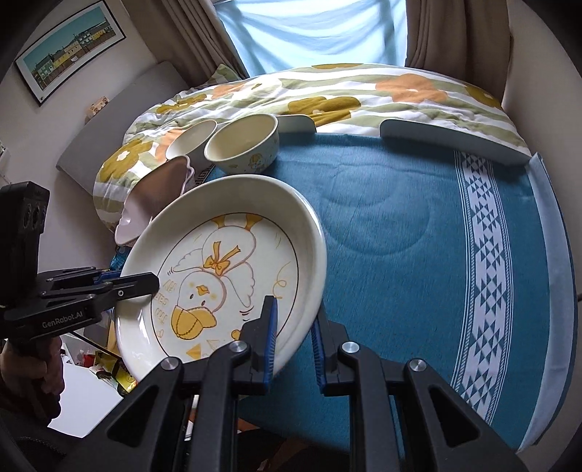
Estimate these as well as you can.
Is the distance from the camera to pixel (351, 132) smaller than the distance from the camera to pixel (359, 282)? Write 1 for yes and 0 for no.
0
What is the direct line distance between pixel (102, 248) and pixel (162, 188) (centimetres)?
~117.5 cm
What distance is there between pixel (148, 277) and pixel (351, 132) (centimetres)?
~59.6 cm
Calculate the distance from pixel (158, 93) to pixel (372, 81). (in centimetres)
~133.5 cm
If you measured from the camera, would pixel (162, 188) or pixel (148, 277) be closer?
pixel (148, 277)
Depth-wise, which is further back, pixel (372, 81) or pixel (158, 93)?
pixel (158, 93)
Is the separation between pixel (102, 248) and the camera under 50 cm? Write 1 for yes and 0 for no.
0
